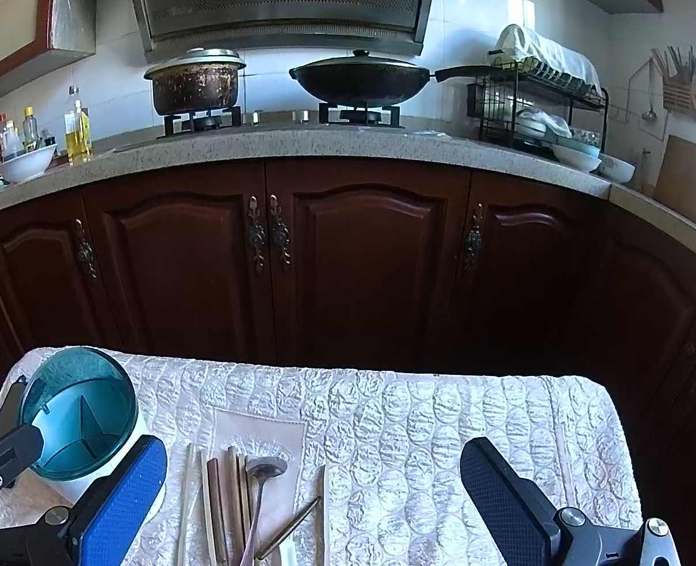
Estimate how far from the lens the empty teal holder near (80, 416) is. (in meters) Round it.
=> I'd estimate 0.24 m.
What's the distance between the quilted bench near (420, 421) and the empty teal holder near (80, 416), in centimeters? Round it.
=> Around 34 cm, point to point.
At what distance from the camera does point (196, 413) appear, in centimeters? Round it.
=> Somewhere near 34 cm.
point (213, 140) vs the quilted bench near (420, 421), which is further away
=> That would be point (213, 140).
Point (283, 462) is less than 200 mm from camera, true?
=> no
